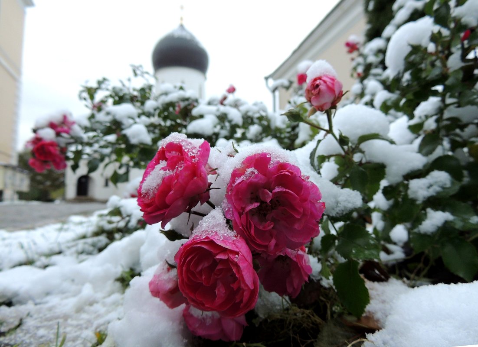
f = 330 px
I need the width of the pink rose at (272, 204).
7.4 cm
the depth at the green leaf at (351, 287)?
25.9 cm
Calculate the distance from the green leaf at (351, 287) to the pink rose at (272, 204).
9.4 cm
